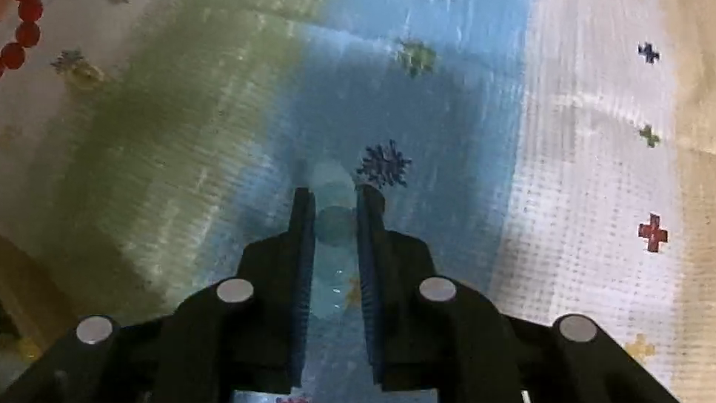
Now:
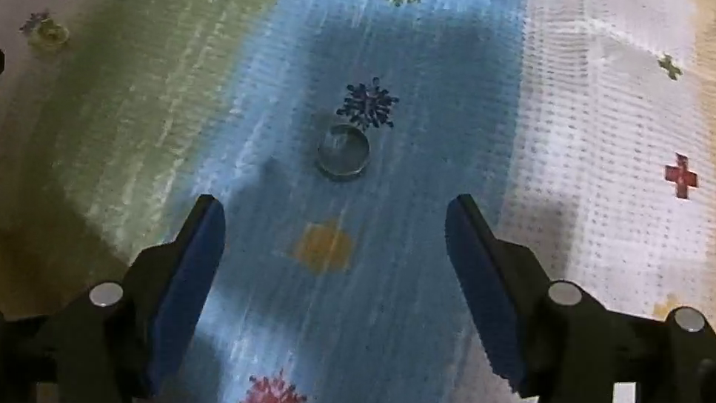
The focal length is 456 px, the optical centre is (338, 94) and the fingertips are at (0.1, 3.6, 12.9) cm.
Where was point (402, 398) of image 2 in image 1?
out of view
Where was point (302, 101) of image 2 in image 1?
[326, 160]
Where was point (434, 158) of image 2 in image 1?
[440, 216]
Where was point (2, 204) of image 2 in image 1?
[31, 235]
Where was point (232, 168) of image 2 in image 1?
[263, 217]
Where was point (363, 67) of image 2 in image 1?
[381, 131]
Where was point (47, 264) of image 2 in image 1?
[78, 295]
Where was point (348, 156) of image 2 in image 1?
[366, 211]
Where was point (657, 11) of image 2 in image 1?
[642, 84]
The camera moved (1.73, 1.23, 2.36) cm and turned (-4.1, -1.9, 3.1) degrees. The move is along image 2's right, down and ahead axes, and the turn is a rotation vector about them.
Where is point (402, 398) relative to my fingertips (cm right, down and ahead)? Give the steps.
In image 1: out of view, so can't triangulate
Depth ≈ 12.6 cm
Right of the camera ≈ 2.1 cm
Down from the camera ≈ 10.1 cm
Offset = (right, down, depth) − fingertips = (2.1, 10.1, 12.6) − (0.1, 3.6, 12.9) = (2.0, 6.5, -0.3) cm
Would closing now pinch that exact spot? no
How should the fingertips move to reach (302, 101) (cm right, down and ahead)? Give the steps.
In image 1: (326, 160)
Lens distortion: small
Without the rotation = (326, 160) rotated by (4.1, 1.9, -3.1) degrees = (344, 127)
Parallax in x = 344 − 302 = 42 px
Pixels from centre = 344 − 338 = 6 px
Depth = (focal length × move right − pixels from centre × move ahead) / parallax = (456 × 1.73 − 6 × 2.36) / 42 = (788.88 − 14.16) / 42 = 774.72 / 42 = 18.4 cm
Right of the camera = (x − centre x) × depth / focal length = (302 − 338) × 18.4 / 456 = -1.5 cm
Down from the camera = (y − centre y) × depth / focal length = (101 − 94) × 18.4 / 456 = 0.3 cm
Offset = (right, down, depth) − fingertips = (-1.5, 0.3, 18.4) − (0.1, 3.6, 12.9) = (-1.6, -3.3, 5.5) cm
Would closing now pinch that exact spot? no
